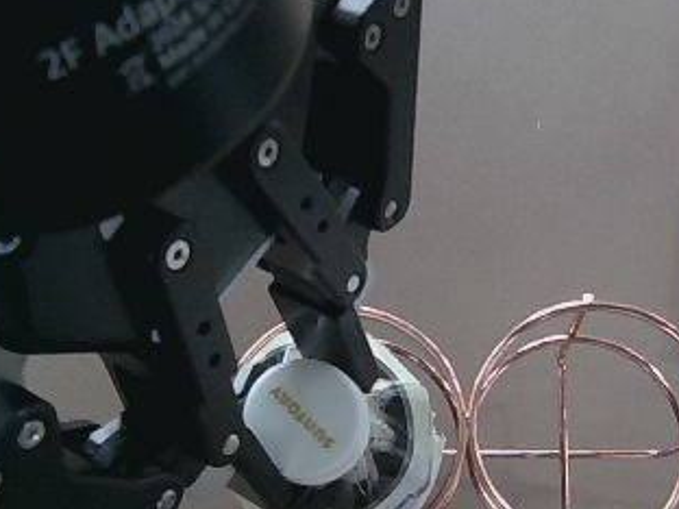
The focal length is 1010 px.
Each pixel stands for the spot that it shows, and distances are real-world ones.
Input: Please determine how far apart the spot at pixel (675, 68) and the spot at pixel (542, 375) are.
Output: Approximately 8 in.
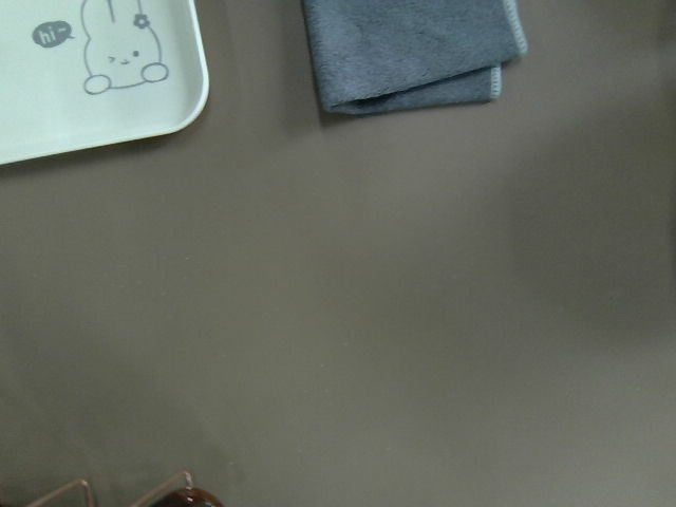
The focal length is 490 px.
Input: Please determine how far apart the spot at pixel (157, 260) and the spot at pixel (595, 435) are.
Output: Approximately 13 in.
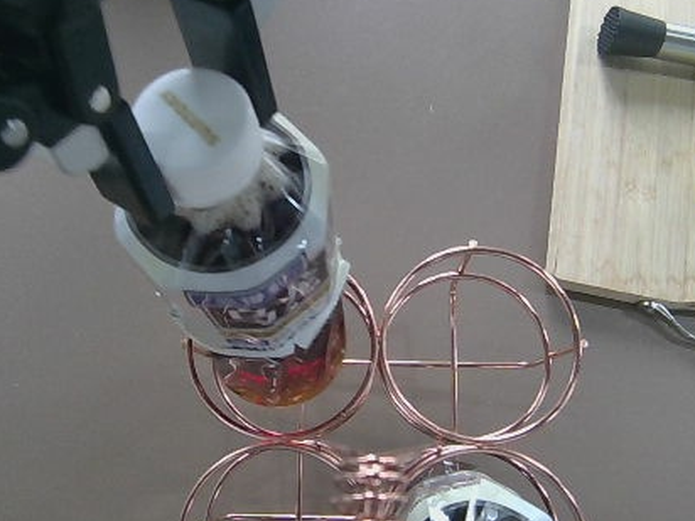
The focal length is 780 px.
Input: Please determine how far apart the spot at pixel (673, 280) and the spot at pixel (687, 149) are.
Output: Approximately 4 in.
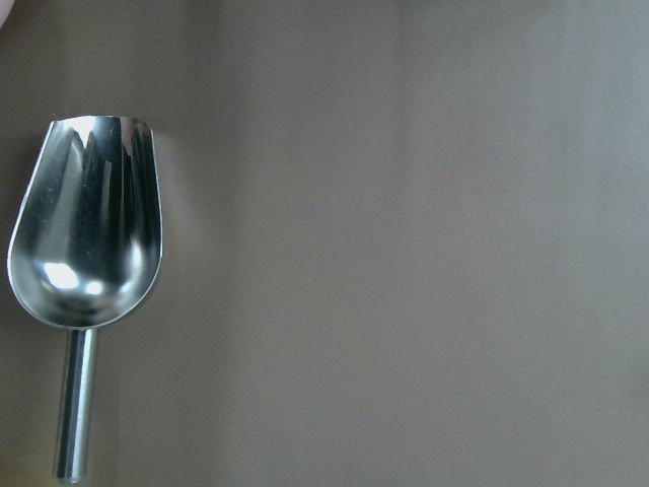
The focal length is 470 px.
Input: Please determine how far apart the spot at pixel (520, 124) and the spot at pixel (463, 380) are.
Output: Approximately 8 in.
